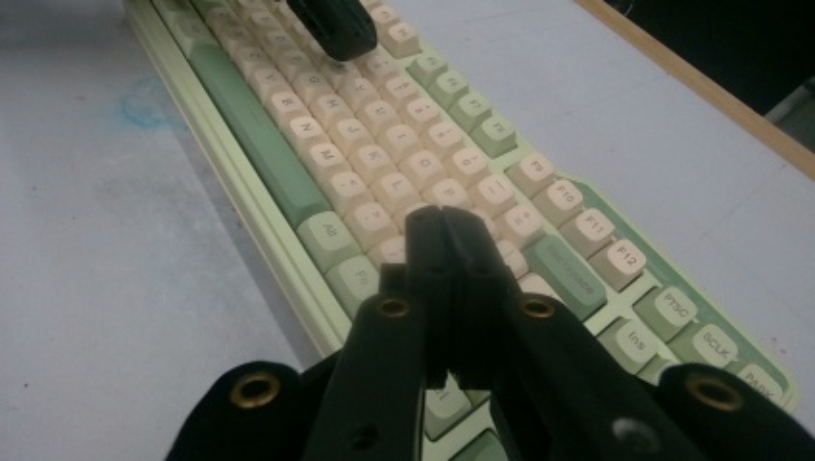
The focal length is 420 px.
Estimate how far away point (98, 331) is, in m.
0.151
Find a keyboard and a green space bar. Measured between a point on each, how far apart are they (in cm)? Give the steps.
Keyboard: pixel (343, 143), depth ≈ 19.4 cm
Green space bar: pixel (300, 200), depth ≈ 16.9 cm
Offset across the image ≈ 3.1 cm
Depth offset = 19.4 − 16.9 = 2.5 cm
Straight-line distance = √(offset across the image² + depth offset²) = √(3.1² + 2.5²) = 4.0 cm
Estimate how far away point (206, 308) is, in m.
0.164
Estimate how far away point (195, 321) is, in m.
0.160
